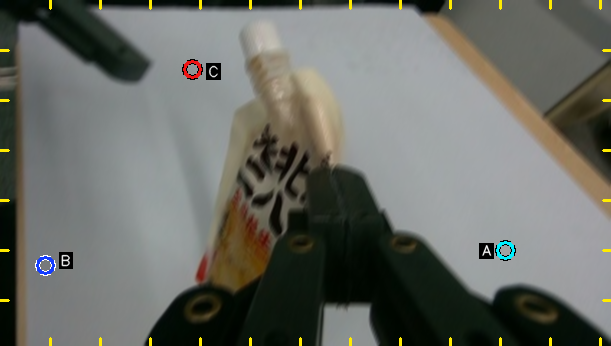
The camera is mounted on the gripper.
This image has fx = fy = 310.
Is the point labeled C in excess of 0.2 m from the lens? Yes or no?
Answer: yes
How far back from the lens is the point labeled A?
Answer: Maybe 0.275 m.
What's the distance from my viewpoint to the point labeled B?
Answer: 0.193 m, roughly.
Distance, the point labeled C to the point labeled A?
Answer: About 0.340 m apart.
